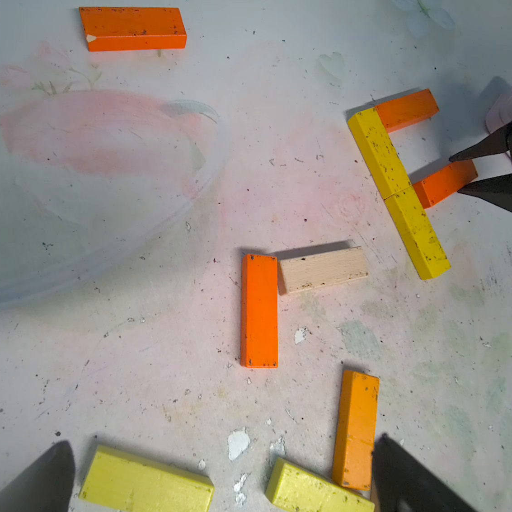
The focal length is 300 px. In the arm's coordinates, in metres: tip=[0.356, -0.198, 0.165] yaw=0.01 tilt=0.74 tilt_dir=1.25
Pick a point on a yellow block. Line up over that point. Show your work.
Yellow block: at (143, 487)
Going straight down, the gripper lands at: (169, 381)
Error right in the image ~ -0.018 m
Error up in the image ~ -0.064 m
Image right, in the arm's axes = (cos(yaw), sin(yaw)) = (cos(0.01), sin(0.01)) = (1.000, 0.010)
Image up, in the arm's axes = (-sin(yaw), cos(yaw)) = (-0.010, 1.000)
Move = error right * image right + error up * image up = -0.018 * (1.000, 0.010) + (-0.064) * (-0.010, 1.000) = (-0.017, -0.064) m
Target = tip + move = (0.356, -0.198) + (-0.017, -0.064) = (0.339, -0.262) m
Length of the move = sqrt((-0.017)**2 + (-0.064)**2) = 0.066 m
Lined up to begin with (within 0.02 m)? 0.066 >= 0.02, so no
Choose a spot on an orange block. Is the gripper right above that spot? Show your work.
Orange block: at (257, 265)
Going straight down, the gripper lands at: (169, 381)
Error right in the image ~ 0.070 m
Error up in the image ~ 0.086 m
Image right, in the arm's axes = (cos(yaw), sin(yaw)) = (cos(0.01), sin(0.01)) = (1.000, 0.010)
Image up, in the arm's axes = (-sin(yaw), cos(yaw)) = (-0.010, 1.000)
Move = error right * image right + error up * image up = 0.070 * (1.000, 0.010) + 0.086 * (-0.010, 1.000) = (0.069, 0.087) m
Target = tip + move = (0.356, -0.198) + (0.069, 0.087) = (0.425, -0.111) m
Length of the move = sqrt(0.069**2 + 0.087**2) = 0.111 m
Lined up (within 0.02 m)? 0.111 >= 0.02, so no
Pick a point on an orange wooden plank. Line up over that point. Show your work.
Orange wooden plank: at (456, 175)
Going straight down, the gripper lands at: (169, 381)
Error right in the image ~ 0.305 m
Error up in the image ~ 0.193 m
Image right, in the arm's axes = (cos(yaw), sin(yaw)) = (cos(0.01), sin(0.01)) = (1.000, 0.010)
Image up, in the arm's axes = (-sin(yaw), cos(yaw)) = (-0.010, 1.000)
Move = error right * image right + error up * image up = 0.305 * (1.000, 0.010) + 0.193 * (-0.010, 1.000) = (0.303, 0.196) m
Target = tip + move = (0.356, -0.198) + (0.303, 0.196) = (0.659, -0.002) m
Length of the move = sqrt(0.303**2 + 0.196**2) = 0.361 m
Lined up to begin with (within 0.02 m)? 0.361 >= 0.02, so no
